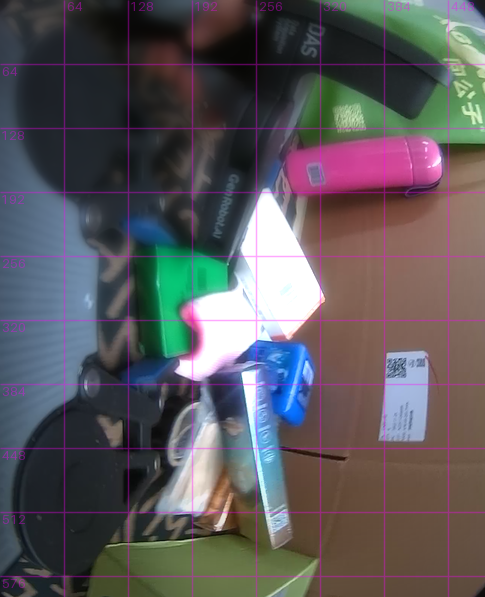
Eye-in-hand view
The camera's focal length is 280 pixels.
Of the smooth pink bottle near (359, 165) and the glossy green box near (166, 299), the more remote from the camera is the smooth pink bottle.
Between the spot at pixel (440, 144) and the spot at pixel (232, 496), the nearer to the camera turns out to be the spot at pixel (232, 496).
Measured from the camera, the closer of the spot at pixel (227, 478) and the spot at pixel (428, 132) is the spot at pixel (227, 478).
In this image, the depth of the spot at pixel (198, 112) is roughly 0.175 metres.
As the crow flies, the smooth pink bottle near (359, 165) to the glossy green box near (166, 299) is 0.326 metres.
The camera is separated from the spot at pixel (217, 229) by 0.130 metres.
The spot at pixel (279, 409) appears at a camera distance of 0.171 metres.
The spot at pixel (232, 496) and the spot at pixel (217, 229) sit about 0.171 metres from each other.
